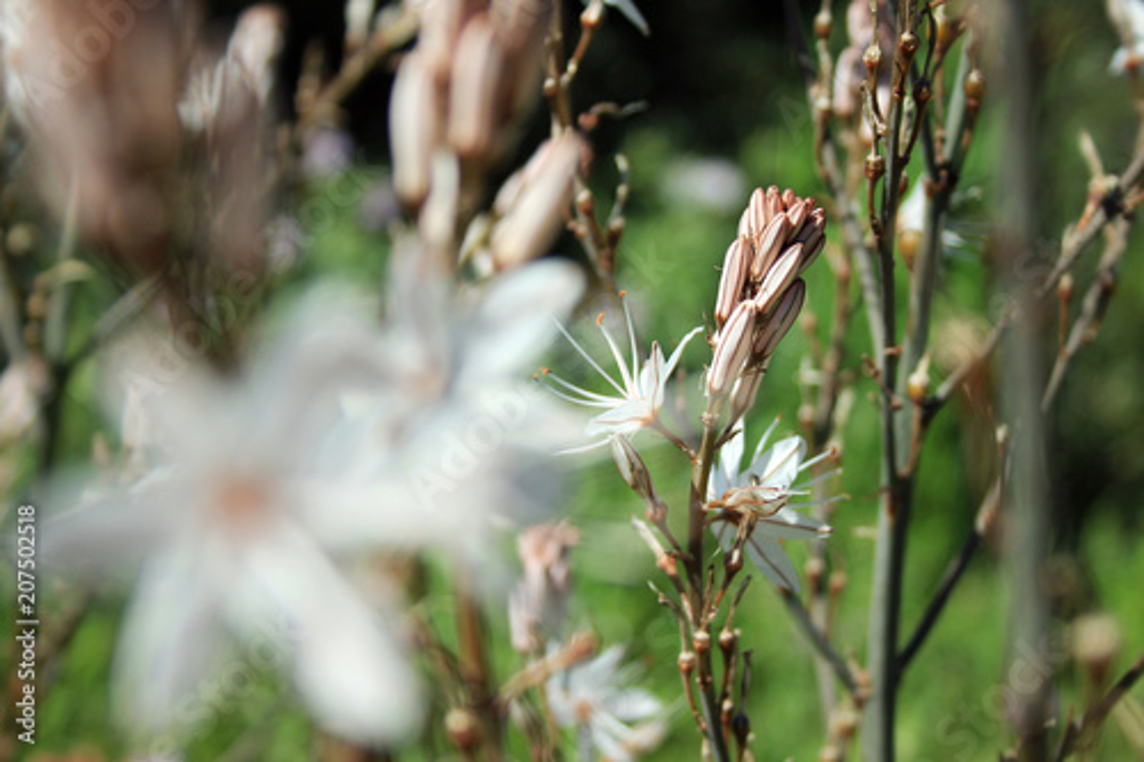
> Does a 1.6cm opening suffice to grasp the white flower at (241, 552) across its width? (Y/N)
N
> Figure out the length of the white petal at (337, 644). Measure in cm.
1.8cm
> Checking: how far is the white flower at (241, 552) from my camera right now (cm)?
12.6cm
